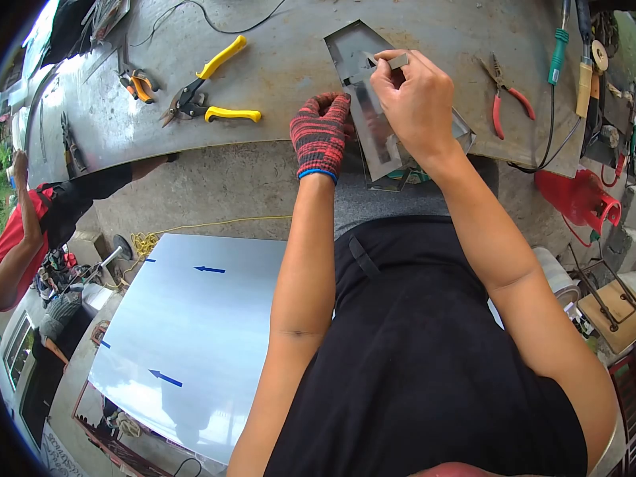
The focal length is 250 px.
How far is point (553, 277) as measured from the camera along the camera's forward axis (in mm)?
1054

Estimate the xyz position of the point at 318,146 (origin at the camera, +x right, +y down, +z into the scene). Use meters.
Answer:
(-0.001, -0.116, 0.293)

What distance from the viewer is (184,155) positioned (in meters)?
1.249

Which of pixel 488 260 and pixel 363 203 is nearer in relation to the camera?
pixel 488 260

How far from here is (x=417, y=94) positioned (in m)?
0.193

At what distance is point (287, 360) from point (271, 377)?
0.031 metres

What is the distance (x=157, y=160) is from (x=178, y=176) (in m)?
0.219

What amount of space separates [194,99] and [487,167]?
2.062 feet

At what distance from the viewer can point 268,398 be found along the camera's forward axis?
231 mm

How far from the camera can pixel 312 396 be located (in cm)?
21.1

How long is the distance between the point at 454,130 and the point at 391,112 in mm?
199

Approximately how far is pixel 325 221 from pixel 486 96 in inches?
13.72

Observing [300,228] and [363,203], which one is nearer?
[300,228]

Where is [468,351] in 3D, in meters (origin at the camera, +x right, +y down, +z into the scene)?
(0.146, 0.113, 0.189)

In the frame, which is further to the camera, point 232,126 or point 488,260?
point 232,126

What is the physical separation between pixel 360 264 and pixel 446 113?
0.309 metres

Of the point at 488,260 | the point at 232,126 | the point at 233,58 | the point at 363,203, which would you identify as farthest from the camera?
the point at 363,203

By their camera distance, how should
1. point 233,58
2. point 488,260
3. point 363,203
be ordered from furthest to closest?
point 363,203, point 233,58, point 488,260

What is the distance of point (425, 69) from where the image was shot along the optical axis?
0.579 feet

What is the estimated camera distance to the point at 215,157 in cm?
122.6

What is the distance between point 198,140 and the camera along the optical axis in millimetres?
414

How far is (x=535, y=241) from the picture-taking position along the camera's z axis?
1.195m

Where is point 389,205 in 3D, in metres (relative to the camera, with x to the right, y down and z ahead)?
(0.147, -0.068, 0.486)
